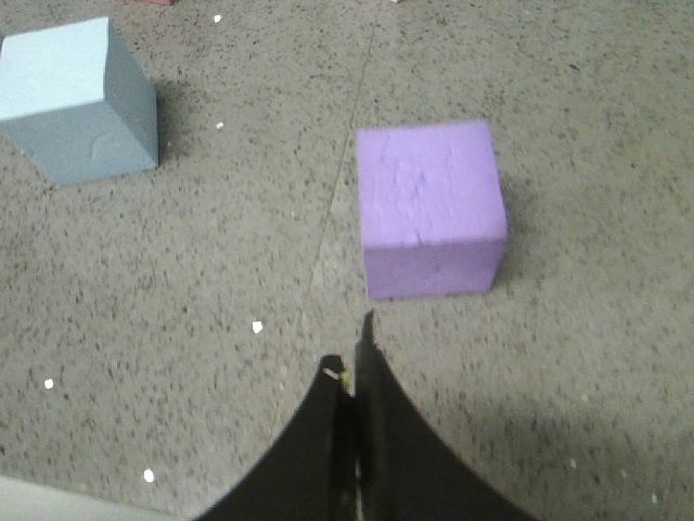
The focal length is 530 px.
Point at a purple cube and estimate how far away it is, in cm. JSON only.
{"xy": [429, 190], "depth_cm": 22.1}
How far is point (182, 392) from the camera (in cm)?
25.3
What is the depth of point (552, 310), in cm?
25.3
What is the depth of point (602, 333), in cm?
24.7
